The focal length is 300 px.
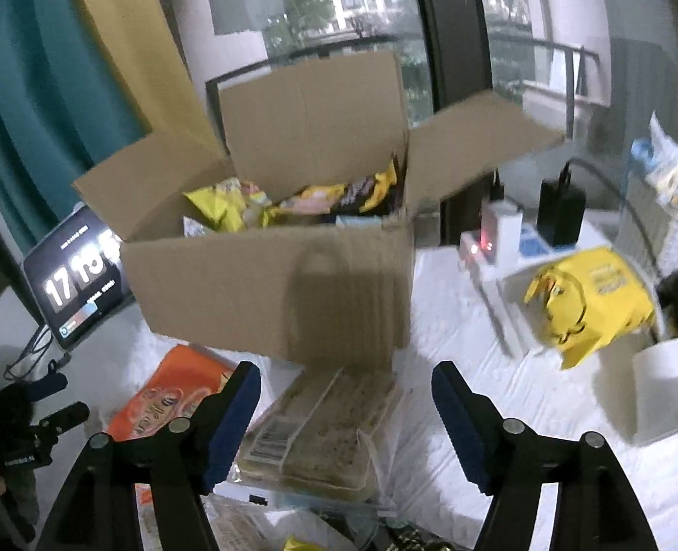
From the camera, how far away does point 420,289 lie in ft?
0.99

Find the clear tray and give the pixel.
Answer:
(320,429)

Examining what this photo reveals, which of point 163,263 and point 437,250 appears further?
point 437,250

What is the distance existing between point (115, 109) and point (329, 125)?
30.0 centimetres

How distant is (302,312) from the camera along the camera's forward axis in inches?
7.91

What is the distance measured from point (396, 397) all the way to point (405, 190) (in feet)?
0.46

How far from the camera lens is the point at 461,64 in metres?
0.27

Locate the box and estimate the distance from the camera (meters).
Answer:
[271,278], 0.197 meters

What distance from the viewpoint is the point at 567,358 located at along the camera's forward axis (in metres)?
0.16

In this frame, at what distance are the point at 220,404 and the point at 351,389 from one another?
12.1cm

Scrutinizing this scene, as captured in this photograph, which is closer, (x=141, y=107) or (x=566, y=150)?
(x=141, y=107)

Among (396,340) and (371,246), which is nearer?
(371,246)

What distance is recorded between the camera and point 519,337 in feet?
0.69

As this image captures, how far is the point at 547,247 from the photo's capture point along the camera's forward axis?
0.27 m

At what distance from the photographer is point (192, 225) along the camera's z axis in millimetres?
306

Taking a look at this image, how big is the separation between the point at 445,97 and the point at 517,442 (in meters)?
0.36

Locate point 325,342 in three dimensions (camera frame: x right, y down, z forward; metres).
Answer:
(-0.009, 0.047, 0.206)

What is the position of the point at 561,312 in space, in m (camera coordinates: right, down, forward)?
(0.156, 0.024, 0.169)

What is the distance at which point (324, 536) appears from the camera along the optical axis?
141 mm
